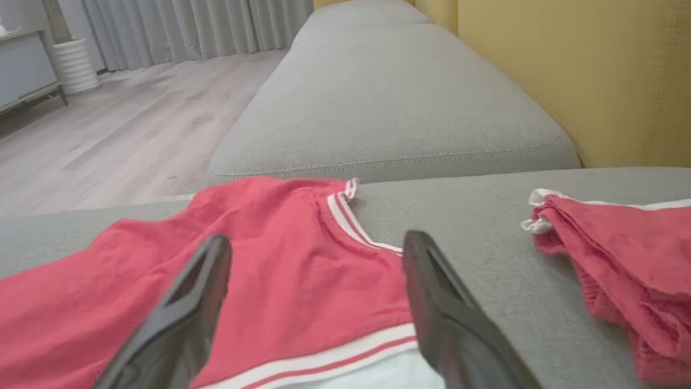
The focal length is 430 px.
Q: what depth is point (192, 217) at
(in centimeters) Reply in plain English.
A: From the viewpoint of this photo, point (192, 217) is 36.5 cm away.
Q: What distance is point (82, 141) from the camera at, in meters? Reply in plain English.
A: Point (82, 141) has a depth from the camera of 1.994 m.
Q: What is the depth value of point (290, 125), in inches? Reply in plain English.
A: The distance between the lens and point (290, 125) is 27.1 in.
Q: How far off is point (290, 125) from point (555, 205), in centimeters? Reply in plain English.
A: Point (290, 125) lies at a distance from point (555, 205) of about 47.8 cm.
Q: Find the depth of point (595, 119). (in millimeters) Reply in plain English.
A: Point (595, 119) has a depth from the camera of 598 mm.
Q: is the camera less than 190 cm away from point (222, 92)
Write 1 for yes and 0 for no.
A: 0
